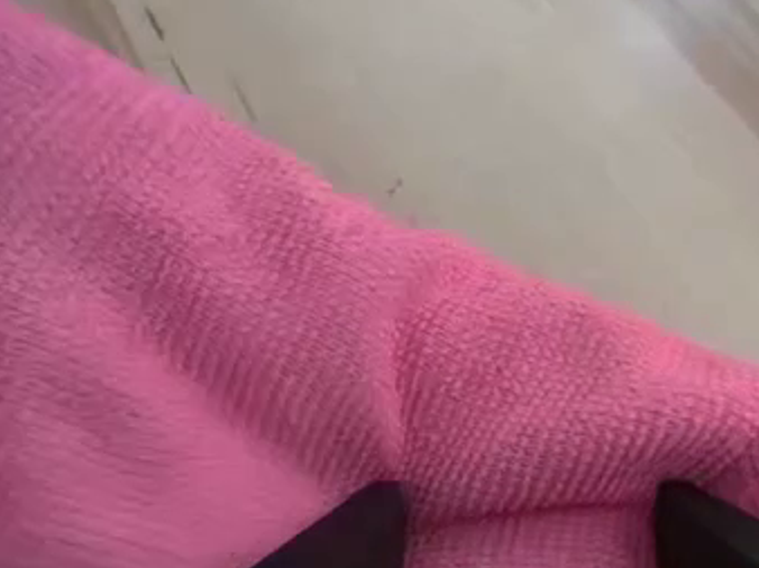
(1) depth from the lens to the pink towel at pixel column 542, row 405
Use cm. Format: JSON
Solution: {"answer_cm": 10.1}
